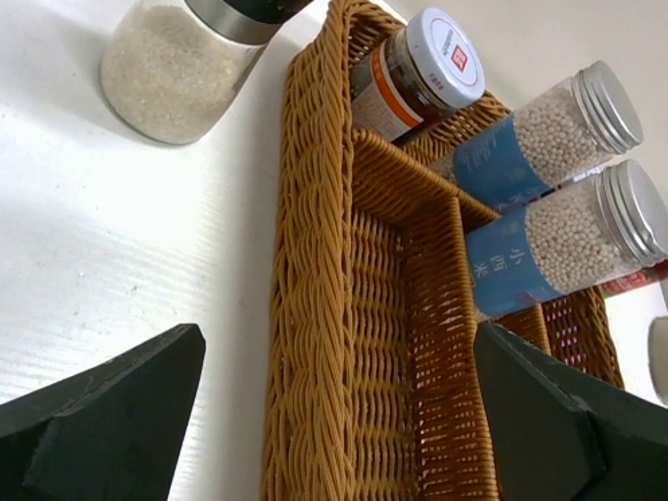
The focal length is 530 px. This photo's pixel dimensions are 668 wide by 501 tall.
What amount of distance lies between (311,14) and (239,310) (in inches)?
10.55

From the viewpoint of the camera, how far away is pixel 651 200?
0.277 m

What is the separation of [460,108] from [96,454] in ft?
0.927

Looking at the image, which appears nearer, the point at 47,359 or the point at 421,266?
the point at 47,359

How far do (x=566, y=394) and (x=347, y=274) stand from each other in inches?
6.42

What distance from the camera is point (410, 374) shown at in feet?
1.049

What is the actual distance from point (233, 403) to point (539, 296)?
18.6 cm

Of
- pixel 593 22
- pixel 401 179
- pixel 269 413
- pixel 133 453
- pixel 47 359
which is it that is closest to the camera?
pixel 133 453

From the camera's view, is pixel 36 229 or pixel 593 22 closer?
pixel 36 229

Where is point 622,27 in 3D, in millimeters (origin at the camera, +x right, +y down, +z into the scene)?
(310, -239, 558)

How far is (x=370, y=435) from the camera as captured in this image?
0.282m

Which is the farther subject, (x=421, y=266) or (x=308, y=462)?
(x=421, y=266)

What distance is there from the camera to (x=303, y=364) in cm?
24.2

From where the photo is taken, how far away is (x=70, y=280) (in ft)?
0.730

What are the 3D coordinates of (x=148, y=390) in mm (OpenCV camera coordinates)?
(-40, 30, 113)

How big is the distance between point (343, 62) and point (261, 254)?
0.405 ft

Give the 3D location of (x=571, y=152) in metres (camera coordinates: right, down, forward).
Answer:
(0.147, -0.061, 0.321)

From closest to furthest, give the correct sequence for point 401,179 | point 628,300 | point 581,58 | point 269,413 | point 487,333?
point 487,333 < point 269,413 < point 401,179 < point 581,58 < point 628,300

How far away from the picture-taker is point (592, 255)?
275 mm

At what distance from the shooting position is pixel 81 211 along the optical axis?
23.7cm

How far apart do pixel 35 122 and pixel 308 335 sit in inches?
6.10

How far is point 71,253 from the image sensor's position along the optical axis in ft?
0.746

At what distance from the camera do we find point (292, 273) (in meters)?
0.276
